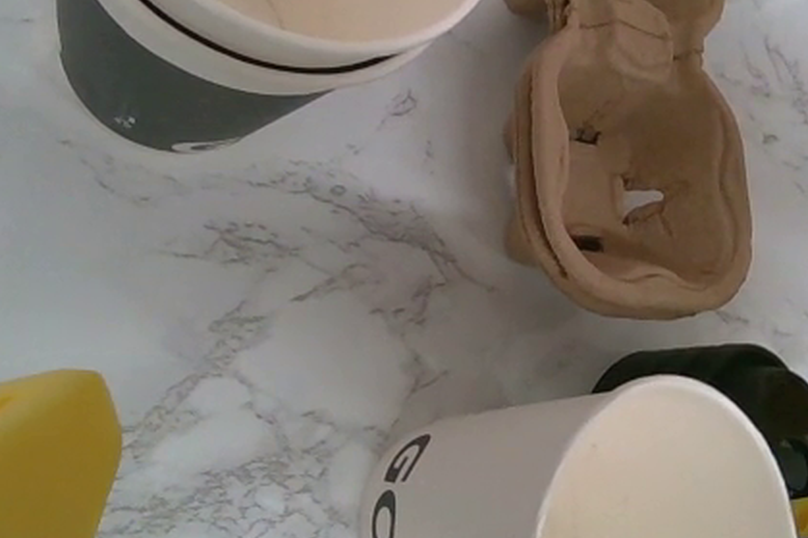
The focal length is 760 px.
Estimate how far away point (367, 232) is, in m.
0.27
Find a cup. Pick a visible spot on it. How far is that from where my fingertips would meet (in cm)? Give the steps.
Where the fingertips would meet: pixel (496, 417), depth ~ 9.5 cm
Cup: pixel (621, 517), depth ~ 23.9 cm
Forward = object depth - fingertip depth = 23.9 - 9.5 = 14.4 cm
Right of the fingertips ~ 4.1 cm
Down from the fingertips ~ 7.7 cm
Straight-line distance = sqrt(forward**2 + right**2 + down**2) = sqrt(14.4**2 + 4.1**2 + 7.7**2) = 16.8 cm
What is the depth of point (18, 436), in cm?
7.7
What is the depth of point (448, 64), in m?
0.30
